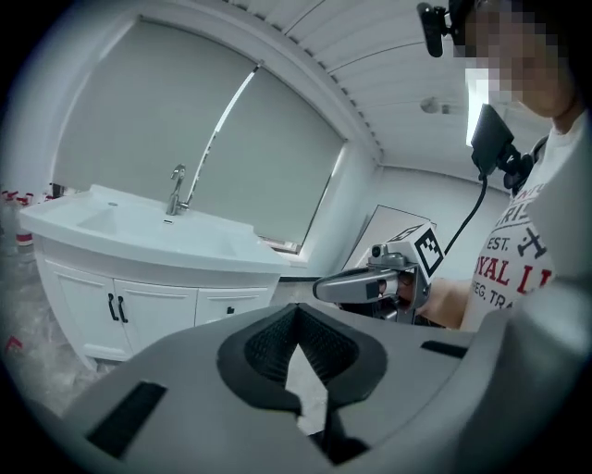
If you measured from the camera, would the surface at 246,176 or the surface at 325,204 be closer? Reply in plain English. Pretty sure it's the surface at 246,176.
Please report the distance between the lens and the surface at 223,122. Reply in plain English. Its depth is about 1.17 metres.
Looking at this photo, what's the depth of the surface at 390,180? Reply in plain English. About 2.53 metres from the camera.
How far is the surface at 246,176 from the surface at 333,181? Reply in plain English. About 1.47 metres, straight-line.
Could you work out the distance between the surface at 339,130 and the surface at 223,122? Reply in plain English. Straight line: 1.85 metres.
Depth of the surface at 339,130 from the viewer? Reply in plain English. 2.02 metres, roughly.
